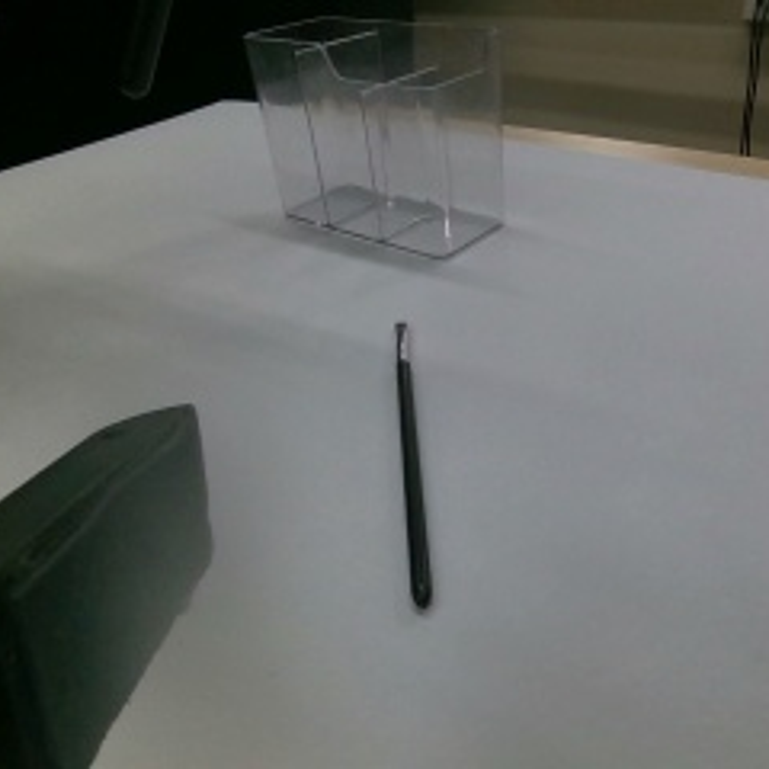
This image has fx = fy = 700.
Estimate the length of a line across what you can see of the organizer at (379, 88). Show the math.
Actual size: about 13.1 cm
Edge pixels: (267, 137), (501, 137)
Apparent size = 501 - 267 = 234 px
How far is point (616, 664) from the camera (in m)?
0.169
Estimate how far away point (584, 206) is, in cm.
40.2
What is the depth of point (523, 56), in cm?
157.9
